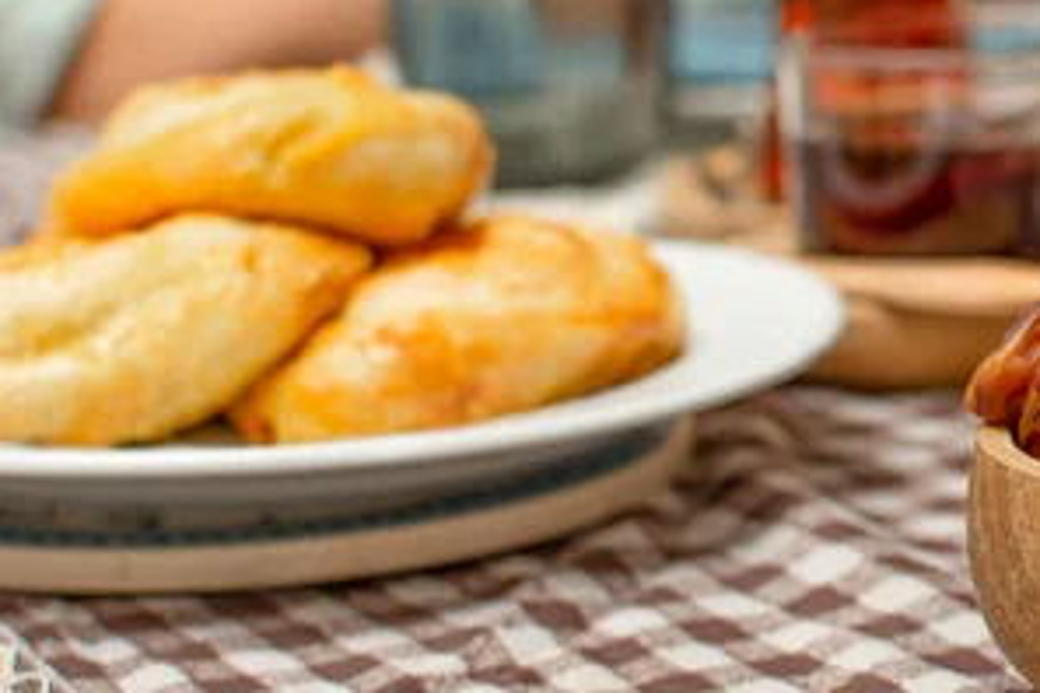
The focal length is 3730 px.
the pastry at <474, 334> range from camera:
73.9 cm
